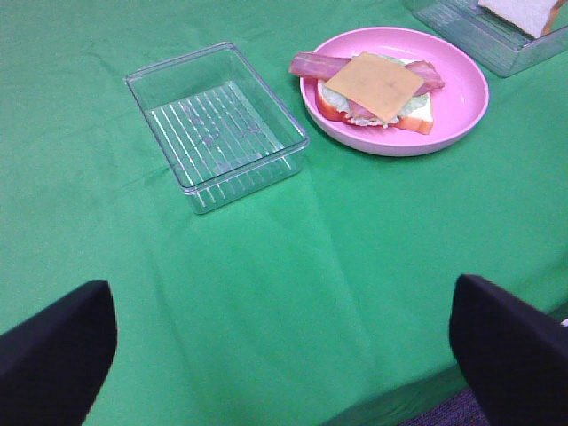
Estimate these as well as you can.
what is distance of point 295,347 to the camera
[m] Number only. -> 0.351
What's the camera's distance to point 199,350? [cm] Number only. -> 35.1
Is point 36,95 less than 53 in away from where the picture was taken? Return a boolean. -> True
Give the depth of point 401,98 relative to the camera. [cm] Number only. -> 47.6
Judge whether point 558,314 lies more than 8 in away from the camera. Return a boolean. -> True
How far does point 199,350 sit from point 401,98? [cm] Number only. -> 32.5
